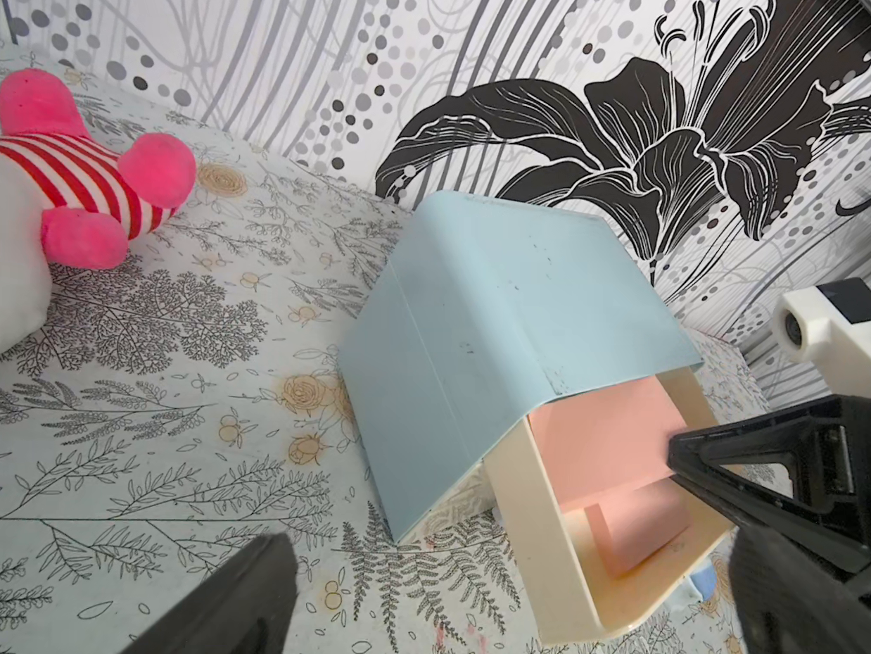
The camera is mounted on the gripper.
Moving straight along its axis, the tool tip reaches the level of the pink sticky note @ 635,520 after 11.6 cm.
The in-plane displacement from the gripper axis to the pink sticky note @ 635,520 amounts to 7.1 cm to the right and 13.9 cm down.
